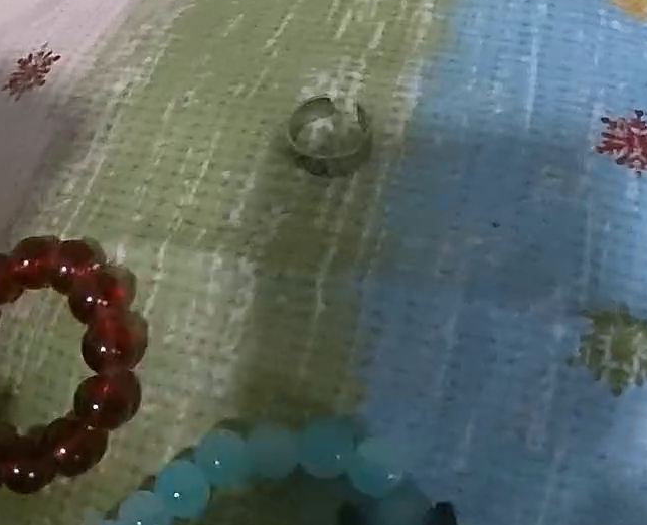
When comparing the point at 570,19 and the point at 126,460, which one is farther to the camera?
the point at 570,19

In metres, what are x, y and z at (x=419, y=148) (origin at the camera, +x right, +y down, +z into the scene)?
(0.023, -0.029, 0.153)

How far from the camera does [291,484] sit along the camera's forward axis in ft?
0.392

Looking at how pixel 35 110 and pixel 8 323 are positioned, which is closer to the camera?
pixel 8 323

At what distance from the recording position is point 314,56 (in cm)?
17.4

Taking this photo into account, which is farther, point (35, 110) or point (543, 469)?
point (35, 110)

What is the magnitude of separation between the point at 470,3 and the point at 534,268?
9.4 centimetres

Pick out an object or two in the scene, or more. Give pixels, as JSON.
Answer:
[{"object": "red bracelet", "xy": [99, 372]}, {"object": "ring", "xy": [327, 136]}, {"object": "pale blue bead bracelet", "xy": [219, 463]}]

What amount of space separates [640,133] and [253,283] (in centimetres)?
10.7

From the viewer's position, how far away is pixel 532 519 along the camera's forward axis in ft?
0.357

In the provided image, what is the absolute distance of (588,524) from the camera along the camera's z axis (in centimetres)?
10.6

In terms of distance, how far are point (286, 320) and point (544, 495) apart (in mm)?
67

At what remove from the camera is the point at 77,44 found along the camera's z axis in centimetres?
19.4

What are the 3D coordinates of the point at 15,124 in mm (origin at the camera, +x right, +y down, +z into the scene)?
(-100, -49, 181)

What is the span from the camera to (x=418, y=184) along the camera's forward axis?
0.148 m

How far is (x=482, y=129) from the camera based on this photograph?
15.3 cm

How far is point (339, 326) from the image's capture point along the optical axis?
133mm

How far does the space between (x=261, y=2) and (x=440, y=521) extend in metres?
0.167
